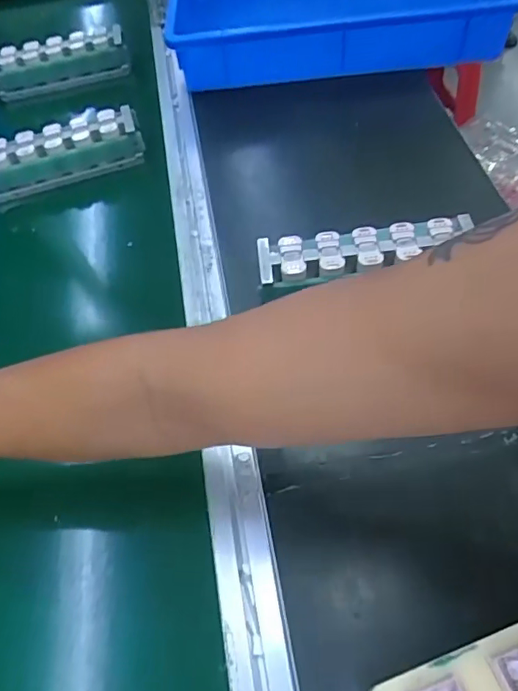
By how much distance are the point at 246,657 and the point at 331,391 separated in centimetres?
20.2

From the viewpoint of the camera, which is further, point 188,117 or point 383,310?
point 188,117

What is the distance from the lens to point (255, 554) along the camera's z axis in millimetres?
367

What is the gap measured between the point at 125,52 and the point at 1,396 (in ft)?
1.992

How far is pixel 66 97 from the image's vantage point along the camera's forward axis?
77.2 cm

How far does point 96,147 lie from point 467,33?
0.463 meters

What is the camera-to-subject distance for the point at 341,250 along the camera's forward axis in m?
0.456

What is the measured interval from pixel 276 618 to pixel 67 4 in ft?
3.922

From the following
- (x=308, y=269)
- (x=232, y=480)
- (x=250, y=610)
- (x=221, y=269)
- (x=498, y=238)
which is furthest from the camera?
(x=221, y=269)

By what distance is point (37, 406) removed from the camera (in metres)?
0.304

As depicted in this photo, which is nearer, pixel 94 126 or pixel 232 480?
pixel 232 480

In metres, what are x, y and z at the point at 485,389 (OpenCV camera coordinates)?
(0.092, 0.018, 0.210)

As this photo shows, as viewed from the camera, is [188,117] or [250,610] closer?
[250,610]

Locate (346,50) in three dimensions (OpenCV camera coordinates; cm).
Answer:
(10.7, -35.9, 64.3)

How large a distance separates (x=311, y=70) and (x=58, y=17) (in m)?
0.739

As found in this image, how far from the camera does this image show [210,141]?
0.649 meters

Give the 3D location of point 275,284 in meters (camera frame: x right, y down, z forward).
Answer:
(0.014, -0.051, 0.445)

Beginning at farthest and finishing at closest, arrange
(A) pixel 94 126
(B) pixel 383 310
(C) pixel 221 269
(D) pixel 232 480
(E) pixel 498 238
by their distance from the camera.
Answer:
(A) pixel 94 126 > (C) pixel 221 269 > (D) pixel 232 480 > (B) pixel 383 310 > (E) pixel 498 238

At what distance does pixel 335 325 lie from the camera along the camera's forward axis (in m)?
0.240

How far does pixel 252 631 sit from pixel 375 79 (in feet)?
2.120

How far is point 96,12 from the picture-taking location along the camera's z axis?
3.508 feet

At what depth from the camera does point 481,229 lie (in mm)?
210

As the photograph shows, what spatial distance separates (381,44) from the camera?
645mm
